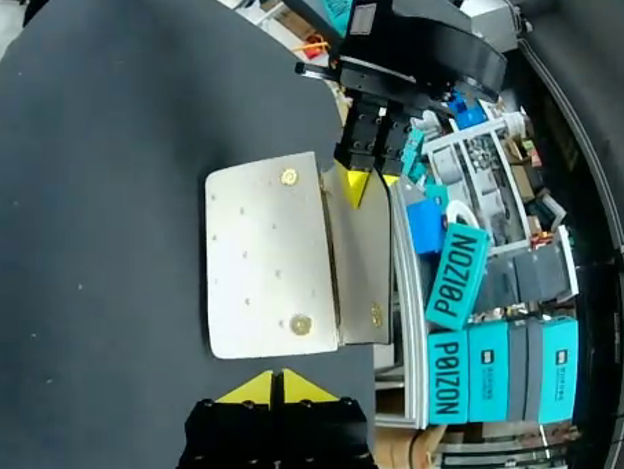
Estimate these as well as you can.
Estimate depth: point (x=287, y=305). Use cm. 26.3
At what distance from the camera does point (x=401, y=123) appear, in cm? 20.2
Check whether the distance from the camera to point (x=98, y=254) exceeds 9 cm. Yes
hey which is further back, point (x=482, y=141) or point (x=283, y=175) point (x=482, y=141)
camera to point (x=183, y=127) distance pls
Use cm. 32.7
